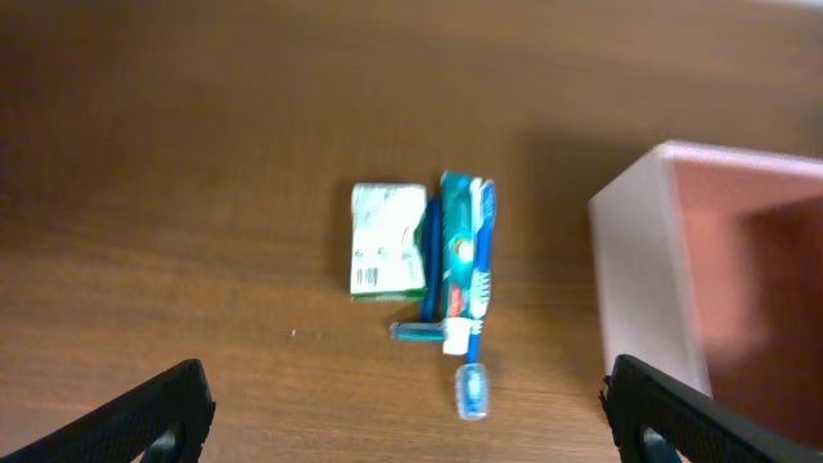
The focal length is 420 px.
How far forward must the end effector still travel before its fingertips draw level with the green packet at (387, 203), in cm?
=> 22.2 cm
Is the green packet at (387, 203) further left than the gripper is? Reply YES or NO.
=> YES
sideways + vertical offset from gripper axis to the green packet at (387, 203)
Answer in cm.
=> 1.8 cm left, 4.7 cm down
